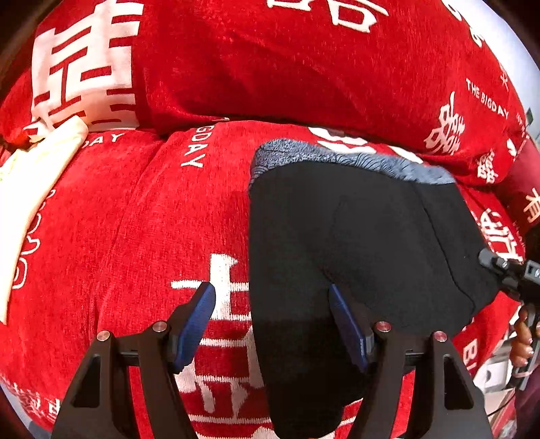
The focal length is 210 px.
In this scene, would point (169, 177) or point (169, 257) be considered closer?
point (169, 257)

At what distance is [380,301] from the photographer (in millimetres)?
114

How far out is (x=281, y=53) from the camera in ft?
0.785

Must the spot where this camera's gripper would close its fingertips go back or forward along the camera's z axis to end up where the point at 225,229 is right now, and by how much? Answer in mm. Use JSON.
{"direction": "forward", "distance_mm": 63}

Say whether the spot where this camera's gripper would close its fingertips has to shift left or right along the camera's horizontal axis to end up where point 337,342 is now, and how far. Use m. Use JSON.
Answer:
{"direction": "right", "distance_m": 0.036}

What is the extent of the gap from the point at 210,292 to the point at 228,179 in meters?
0.162

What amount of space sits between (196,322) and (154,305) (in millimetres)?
88

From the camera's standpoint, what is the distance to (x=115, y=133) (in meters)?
0.280

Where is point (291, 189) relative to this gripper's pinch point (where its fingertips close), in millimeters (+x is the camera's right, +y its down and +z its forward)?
(15, -65, 25)

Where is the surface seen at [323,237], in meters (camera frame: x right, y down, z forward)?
(0.034, 0.005, 0.137)

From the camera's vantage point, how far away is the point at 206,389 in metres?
0.116

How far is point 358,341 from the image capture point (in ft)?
0.226

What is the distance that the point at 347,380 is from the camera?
0.283ft

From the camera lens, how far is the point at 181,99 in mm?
288

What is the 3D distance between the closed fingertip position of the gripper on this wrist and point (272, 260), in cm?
1.6

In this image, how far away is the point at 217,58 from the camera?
0.780 ft

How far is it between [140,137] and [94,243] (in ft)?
0.754

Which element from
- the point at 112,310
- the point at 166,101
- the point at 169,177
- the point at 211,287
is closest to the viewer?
the point at 211,287

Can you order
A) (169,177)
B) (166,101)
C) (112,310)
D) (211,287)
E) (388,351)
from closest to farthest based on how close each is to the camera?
(388,351) → (211,287) → (112,310) → (169,177) → (166,101)

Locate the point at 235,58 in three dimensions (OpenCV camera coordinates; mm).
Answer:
(-58, -269, 240)

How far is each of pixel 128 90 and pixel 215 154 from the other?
0.227 metres

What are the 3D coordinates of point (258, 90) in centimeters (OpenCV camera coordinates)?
(-2.3, -23.2, 29.0)

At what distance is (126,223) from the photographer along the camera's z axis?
0.197 m

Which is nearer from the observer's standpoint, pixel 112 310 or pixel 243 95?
pixel 112 310

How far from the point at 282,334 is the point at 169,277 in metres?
0.111

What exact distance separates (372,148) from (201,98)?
1.093ft

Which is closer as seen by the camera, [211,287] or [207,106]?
[211,287]
